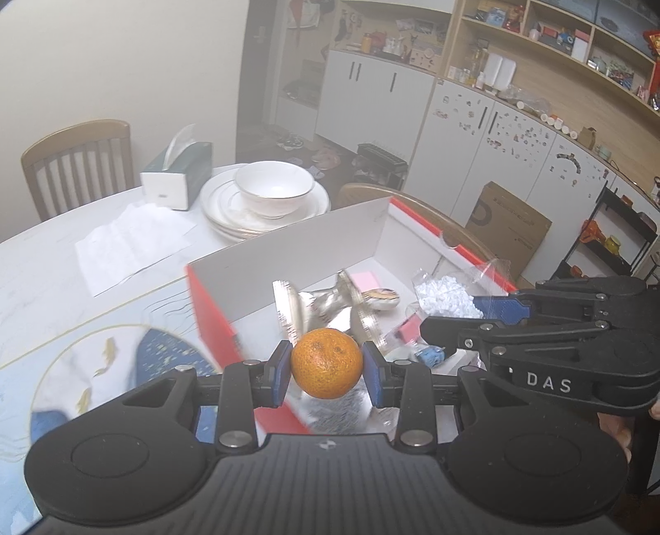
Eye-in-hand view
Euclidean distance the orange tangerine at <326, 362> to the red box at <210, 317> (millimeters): 141
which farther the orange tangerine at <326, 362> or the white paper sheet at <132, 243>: white paper sheet
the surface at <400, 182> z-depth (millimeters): 2100
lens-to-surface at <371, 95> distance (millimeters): 1959
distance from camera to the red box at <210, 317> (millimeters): 236
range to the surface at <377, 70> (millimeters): 1834
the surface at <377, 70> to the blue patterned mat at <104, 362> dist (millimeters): 2288
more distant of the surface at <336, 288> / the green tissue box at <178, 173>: green tissue box at <178, 173>
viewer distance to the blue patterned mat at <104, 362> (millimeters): 268
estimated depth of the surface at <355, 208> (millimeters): 368
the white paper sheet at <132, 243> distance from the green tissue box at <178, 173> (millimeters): 132
